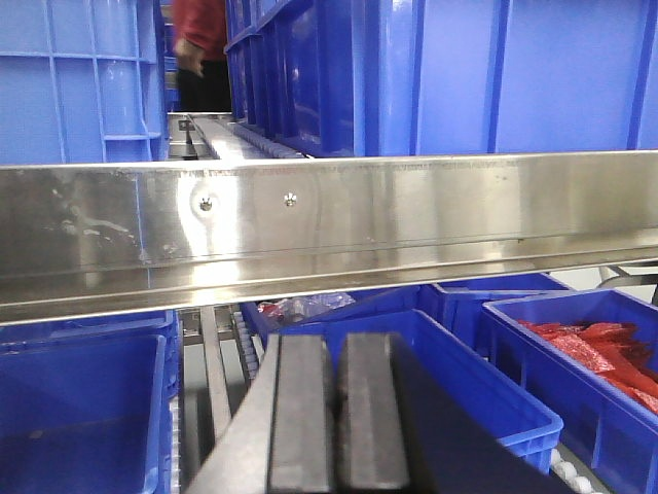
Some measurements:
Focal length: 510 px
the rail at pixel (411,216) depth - 15.0 inches
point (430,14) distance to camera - 14.5 inches
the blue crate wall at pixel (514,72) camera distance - 15.6 inches
